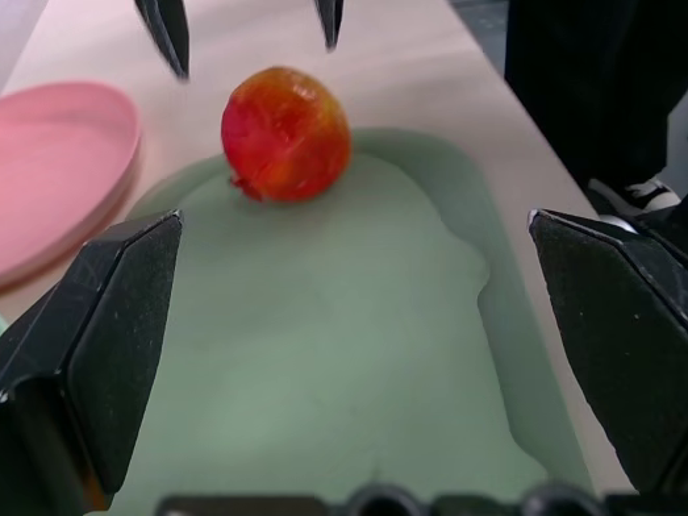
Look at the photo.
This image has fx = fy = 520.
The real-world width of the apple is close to 2.6 in.
